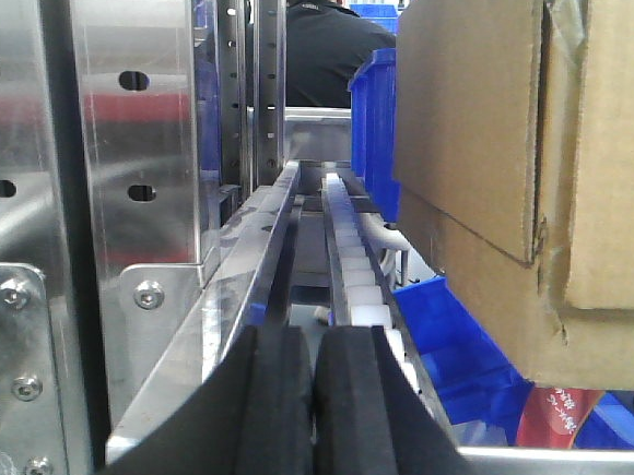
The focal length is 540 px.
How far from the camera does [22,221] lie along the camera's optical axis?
0.764 ft

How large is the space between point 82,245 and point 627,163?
0.224 m

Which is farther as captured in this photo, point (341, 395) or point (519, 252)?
point (519, 252)

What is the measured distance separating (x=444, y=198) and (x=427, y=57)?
0.347 ft

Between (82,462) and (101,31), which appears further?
(82,462)

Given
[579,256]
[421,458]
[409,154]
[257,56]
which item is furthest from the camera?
[257,56]

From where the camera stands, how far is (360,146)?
75.8 centimetres

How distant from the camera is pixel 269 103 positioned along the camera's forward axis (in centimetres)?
83.2

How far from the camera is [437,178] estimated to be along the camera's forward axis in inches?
13.89

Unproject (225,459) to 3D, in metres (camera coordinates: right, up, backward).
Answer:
(-0.011, -0.027, -0.067)

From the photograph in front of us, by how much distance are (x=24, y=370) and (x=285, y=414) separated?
9.01 inches

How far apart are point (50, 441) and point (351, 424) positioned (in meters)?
0.249

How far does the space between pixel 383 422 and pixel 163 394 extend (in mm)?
123

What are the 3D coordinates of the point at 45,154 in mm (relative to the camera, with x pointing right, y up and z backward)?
(-116, 35, -226)

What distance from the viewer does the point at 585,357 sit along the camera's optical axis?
22.3 cm

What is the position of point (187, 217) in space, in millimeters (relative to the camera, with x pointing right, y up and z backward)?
(-58, 9, -240)

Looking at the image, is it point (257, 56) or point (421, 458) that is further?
point (257, 56)

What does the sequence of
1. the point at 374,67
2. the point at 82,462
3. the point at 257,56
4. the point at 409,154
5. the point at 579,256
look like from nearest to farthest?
the point at 579,256 < the point at 82,462 < the point at 409,154 < the point at 374,67 < the point at 257,56

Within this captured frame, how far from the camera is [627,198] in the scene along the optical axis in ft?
0.641

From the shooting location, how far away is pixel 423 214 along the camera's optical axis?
1.321ft

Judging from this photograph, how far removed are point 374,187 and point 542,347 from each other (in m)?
0.438

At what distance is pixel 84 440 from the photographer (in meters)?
0.278

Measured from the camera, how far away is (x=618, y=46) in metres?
0.183
